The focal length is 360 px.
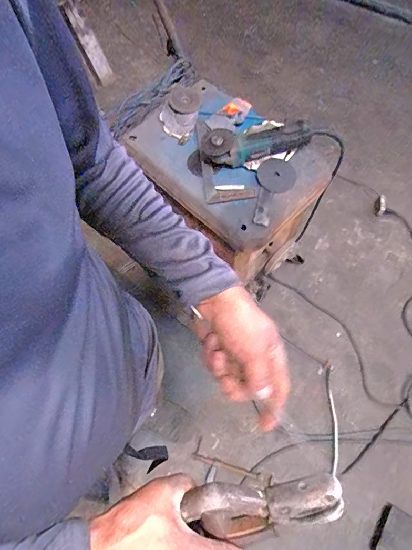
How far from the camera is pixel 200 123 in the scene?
107.0 centimetres

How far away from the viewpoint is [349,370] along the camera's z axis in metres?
1.38

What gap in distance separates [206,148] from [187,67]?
367mm

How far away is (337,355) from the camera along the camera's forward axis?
140.3 cm

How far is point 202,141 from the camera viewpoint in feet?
3.39

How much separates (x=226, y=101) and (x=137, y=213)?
2.766 ft

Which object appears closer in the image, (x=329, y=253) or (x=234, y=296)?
(x=234, y=296)

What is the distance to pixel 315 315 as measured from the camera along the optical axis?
1.48 meters

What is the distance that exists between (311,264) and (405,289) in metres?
0.40

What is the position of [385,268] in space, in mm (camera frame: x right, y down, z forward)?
(780, -29, 1575)

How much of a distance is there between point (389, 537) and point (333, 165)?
1.19 meters

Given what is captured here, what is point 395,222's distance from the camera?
1627 millimetres

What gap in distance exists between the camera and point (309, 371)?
138.1 cm

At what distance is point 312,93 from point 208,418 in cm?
189.2

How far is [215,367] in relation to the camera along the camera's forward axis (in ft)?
1.24

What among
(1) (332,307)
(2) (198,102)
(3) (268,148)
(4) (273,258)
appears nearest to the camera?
(3) (268,148)

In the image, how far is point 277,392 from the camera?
392mm

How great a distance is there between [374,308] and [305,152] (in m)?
0.81

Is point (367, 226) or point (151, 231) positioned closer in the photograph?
point (151, 231)

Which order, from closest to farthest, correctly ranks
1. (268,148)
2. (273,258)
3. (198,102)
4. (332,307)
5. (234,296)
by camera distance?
(234,296) → (268,148) → (198,102) → (273,258) → (332,307)

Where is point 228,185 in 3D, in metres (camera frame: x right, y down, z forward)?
(0.060, -0.241, 0.981)

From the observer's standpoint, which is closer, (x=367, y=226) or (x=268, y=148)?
(x=268, y=148)

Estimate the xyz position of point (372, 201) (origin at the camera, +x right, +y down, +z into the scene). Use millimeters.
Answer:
(761, -335, 1655)
